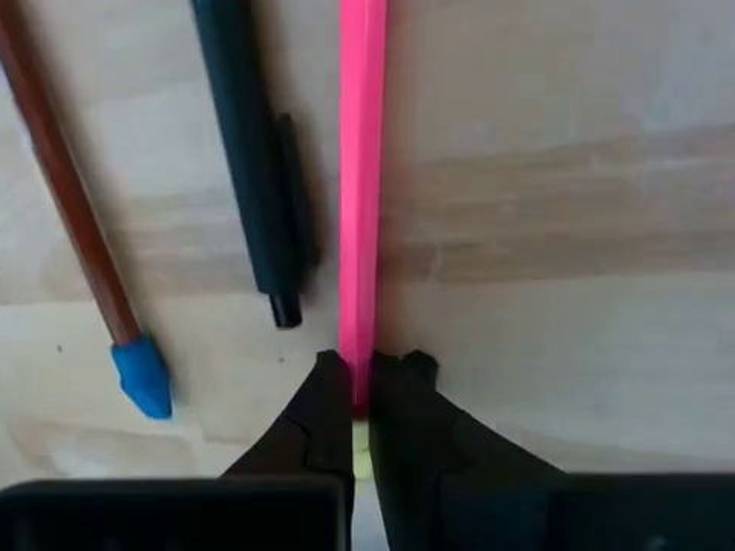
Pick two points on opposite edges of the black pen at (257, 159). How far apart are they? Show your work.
Real size ≈ 1.2 cm
Edges: (229, 166), (297, 150)
Size in the image = sqrt((297 - 229)^2 + (166 - 150)^2) = 70 px
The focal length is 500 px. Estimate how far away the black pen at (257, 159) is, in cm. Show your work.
Depth = focal length * real size / size in the image = 500 * 1.2 / 70 = 8.6 cm
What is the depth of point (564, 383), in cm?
8.9
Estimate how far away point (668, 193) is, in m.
0.070
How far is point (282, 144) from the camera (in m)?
0.087
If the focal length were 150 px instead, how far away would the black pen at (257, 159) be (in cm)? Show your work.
Depth = focal length * real size / size in the image = 150 * 1.2 / 70 = 2.6 cm
